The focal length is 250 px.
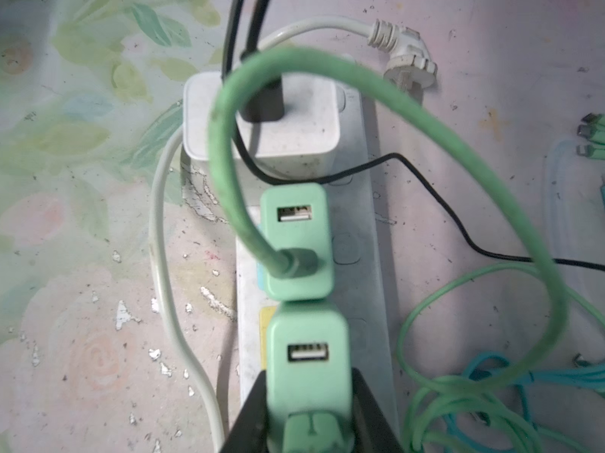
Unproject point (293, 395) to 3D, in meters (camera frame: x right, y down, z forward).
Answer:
(-0.002, 0.045, 0.072)

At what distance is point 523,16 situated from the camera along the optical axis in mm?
201

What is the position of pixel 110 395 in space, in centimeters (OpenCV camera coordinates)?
(-11.5, 9.5, 15.2)

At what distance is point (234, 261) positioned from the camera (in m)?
0.166

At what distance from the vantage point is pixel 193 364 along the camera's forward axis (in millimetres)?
150

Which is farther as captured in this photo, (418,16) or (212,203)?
(418,16)

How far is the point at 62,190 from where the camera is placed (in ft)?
0.577

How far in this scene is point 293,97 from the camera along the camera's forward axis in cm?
9.1

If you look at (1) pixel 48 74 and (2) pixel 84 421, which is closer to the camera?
(2) pixel 84 421

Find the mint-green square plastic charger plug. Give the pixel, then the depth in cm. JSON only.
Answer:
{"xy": [307, 353], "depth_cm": 7.4}

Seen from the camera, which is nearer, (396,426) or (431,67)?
(396,426)

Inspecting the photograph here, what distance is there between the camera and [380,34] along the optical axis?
0.170m

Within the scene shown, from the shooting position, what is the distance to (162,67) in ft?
0.636

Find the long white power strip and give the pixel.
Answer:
(366, 211)

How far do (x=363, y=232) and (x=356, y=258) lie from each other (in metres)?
0.014

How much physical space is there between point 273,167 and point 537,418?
20.7 centimetres

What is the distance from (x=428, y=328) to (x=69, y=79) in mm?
297

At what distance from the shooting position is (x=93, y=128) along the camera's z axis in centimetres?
18.5

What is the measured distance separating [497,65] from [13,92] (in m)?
0.352
